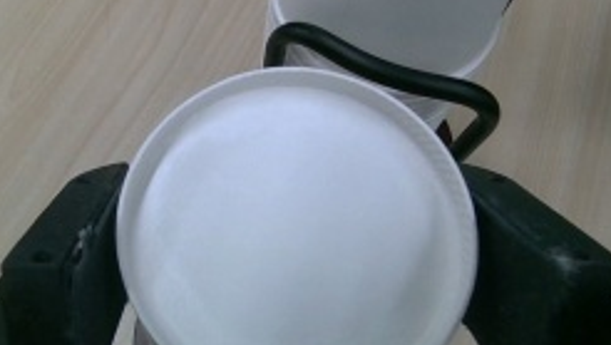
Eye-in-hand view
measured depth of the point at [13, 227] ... 24.2cm
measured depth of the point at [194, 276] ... 7.8cm
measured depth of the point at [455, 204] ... 8.7cm
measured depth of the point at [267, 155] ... 8.6cm
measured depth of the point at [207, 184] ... 8.3cm
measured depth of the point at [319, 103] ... 9.0cm
